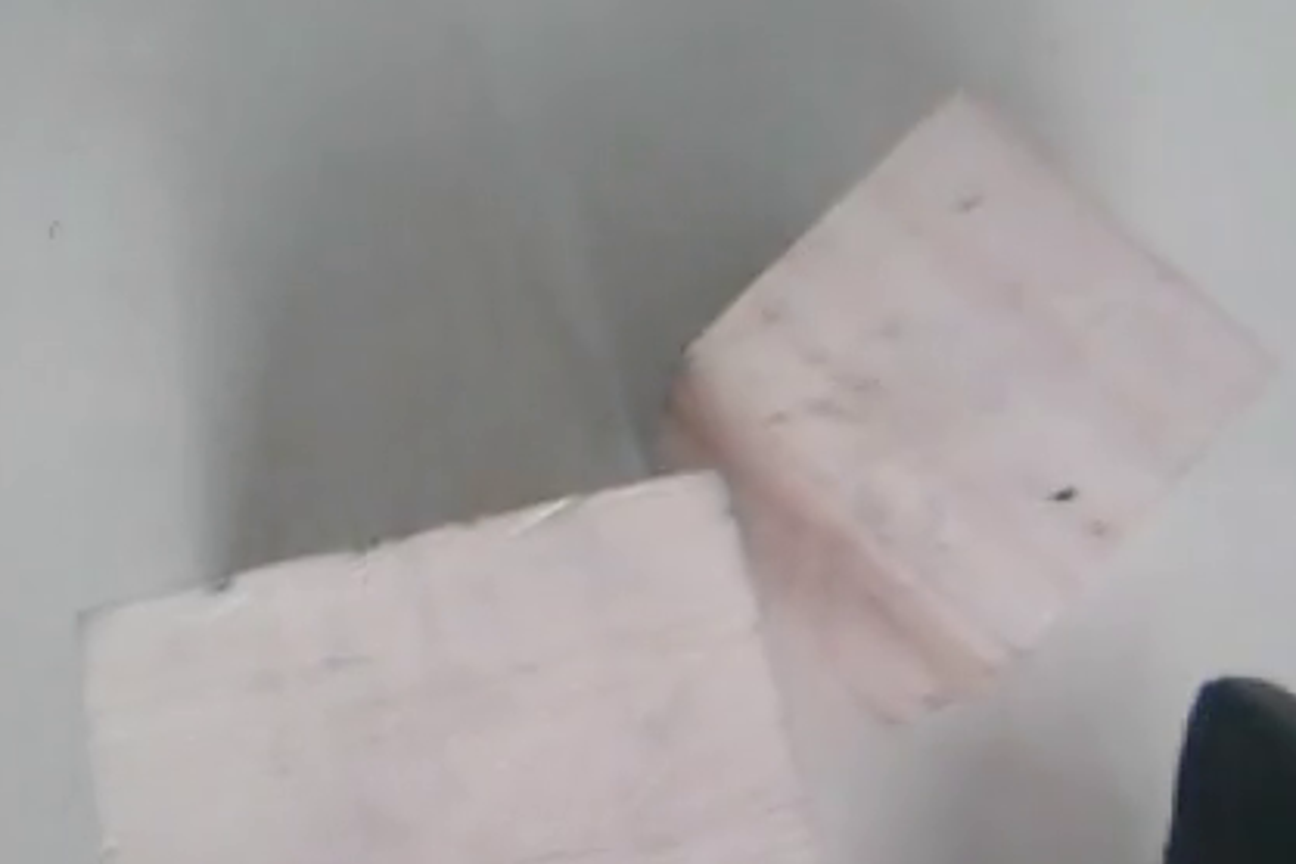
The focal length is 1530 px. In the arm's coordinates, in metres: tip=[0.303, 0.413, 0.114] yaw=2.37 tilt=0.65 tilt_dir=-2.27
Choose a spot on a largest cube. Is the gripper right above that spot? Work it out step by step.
Largest cube: pixel (470, 825)
Where the gripper would land: (571, 786)
Gap right in the picture ≈ -0.011 m
Gap up in the picture ≈ -0.004 m
Picture right, in the arm's axes = (cos(yaw), sin(yaw)) = (cos(2.37), sin(2.37)) = (-0.717, 0.697)
Picture up, in the arm's axes = (-sin(yaw), cos(yaw)) = (-0.697, -0.717)
Move = gap right · picture right + gap up · picture up = -0.011 · (-0.717, 0.697) + (-0.004) · (-0.697, -0.717) = (0.011, -0.005) m
New position = tip + move = (0.303, 0.413) + (0.011, -0.005) = (0.314, 0.408) m
Length of the move = √(0.011² + (-0.005)²) = 0.012 m
Lined up (within 0.02 m)? 0.012 < 0.02, so yes
